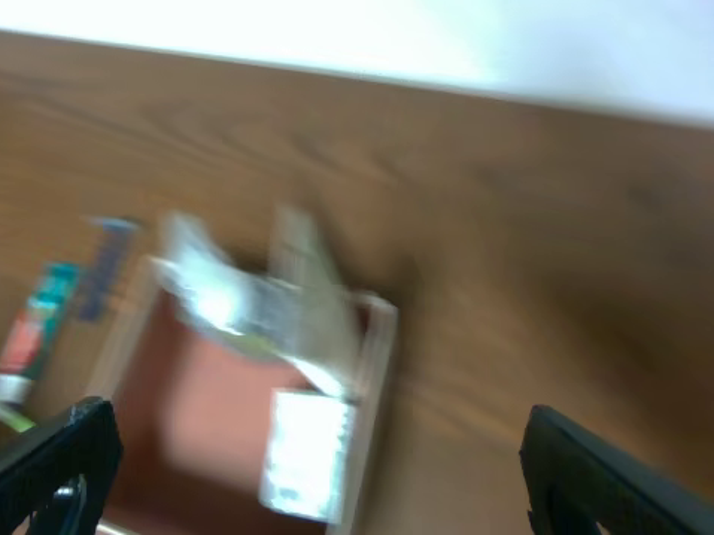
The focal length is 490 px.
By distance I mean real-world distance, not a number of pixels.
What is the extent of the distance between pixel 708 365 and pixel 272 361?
344mm

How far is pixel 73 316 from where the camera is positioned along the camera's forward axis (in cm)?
46.6

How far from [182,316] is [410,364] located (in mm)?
207

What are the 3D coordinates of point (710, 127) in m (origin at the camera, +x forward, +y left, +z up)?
(0.481, -0.330, 0.132)

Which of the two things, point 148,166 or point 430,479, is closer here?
point 430,479

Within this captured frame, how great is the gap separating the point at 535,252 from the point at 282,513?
307 mm

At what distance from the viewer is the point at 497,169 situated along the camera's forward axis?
48.7 centimetres

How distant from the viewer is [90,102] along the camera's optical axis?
1.945 feet

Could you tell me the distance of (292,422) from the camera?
374 mm

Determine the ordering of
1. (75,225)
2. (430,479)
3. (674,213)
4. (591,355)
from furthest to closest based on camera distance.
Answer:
(75,225) > (674,213) > (591,355) > (430,479)

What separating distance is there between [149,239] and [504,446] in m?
0.390

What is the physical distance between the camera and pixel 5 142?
1.909 feet

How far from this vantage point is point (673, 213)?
44.9cm

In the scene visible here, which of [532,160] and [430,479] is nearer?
[430,479]

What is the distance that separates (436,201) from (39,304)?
1.350 feet

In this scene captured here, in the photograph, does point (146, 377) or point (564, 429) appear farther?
point (146, 377)

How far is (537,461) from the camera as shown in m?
0.092

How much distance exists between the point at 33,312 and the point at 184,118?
27.4cm

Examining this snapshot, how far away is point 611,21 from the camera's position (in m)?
0.419

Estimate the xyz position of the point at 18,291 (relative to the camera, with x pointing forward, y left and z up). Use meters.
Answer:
(0.486, 0.364, -0.026)

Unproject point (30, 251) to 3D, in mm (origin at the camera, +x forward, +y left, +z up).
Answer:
(506, 365, 18)

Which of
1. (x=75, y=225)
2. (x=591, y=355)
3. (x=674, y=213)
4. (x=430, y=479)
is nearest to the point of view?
(x=430, y=479)

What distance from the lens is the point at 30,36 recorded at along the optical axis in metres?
0.665
